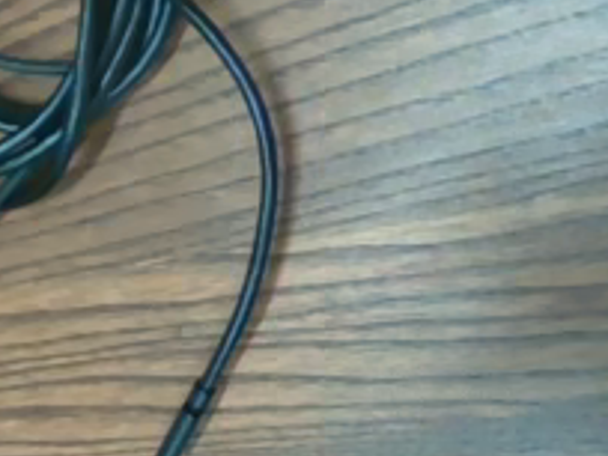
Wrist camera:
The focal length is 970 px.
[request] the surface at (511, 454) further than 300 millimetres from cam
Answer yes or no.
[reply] no
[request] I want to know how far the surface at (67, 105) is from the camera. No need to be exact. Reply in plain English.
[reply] 272 millimetres.
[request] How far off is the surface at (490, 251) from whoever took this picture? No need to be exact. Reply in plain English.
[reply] It's 251 millimetres away.
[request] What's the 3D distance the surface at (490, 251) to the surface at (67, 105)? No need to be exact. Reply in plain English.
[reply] It comes to 123 millimetres.
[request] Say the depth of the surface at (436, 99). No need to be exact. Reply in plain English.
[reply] It's 251 millimetres away.
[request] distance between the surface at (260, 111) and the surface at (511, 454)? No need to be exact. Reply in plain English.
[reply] Around 113 millimetres, point to point.
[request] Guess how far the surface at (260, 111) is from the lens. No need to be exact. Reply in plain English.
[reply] Looks like 261 millimetres.
